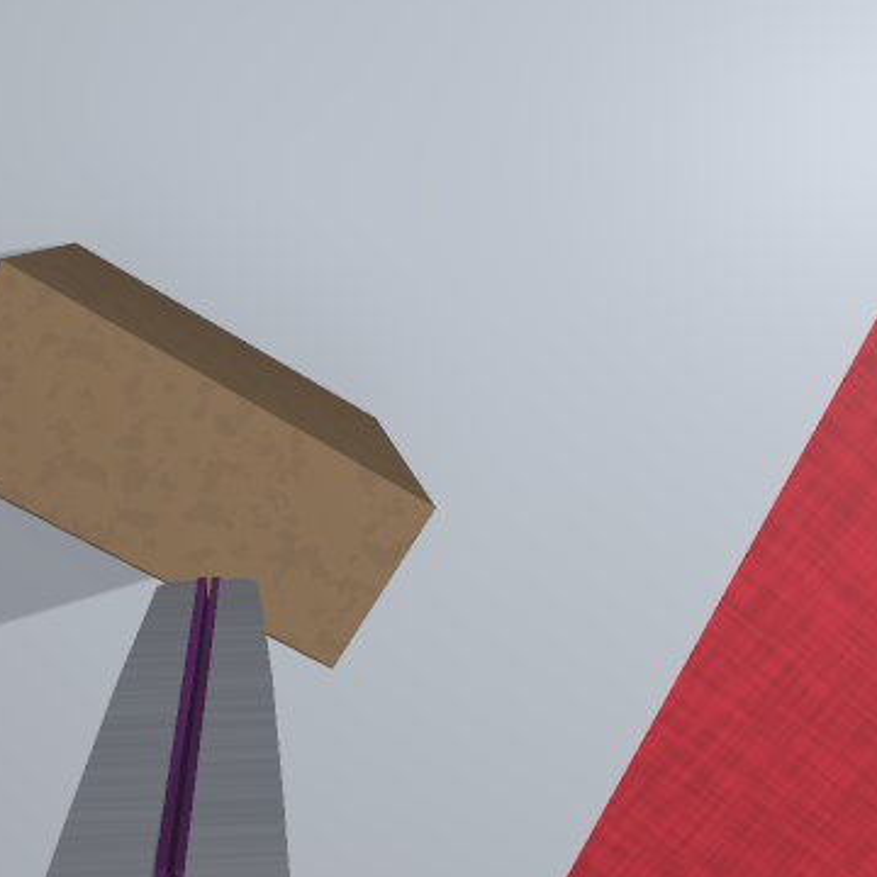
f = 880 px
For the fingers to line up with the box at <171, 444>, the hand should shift 1.0 cm left.
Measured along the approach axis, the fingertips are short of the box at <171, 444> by 4.0 cm.
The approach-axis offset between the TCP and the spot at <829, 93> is 13.4 cm.
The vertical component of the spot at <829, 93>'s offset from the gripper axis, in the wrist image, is 4.7 cm up.
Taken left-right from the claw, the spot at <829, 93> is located 14.8 cm right.
